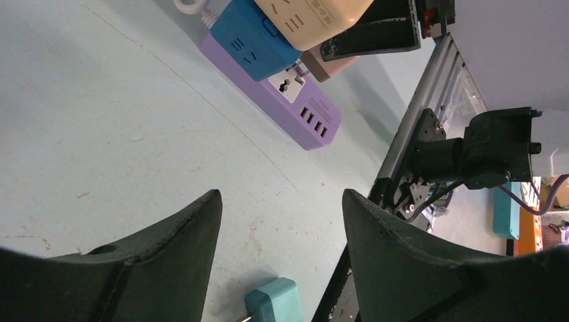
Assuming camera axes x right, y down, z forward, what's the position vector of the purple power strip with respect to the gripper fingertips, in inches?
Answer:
[1.0, -2.5, 5.8]
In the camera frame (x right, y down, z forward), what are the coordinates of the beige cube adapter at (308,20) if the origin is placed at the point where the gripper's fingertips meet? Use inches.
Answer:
[0.7, -4.2, 1.2]
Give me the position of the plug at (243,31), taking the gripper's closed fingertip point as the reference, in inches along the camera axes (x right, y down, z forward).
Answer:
[-1.1, -4.4, 2.4]
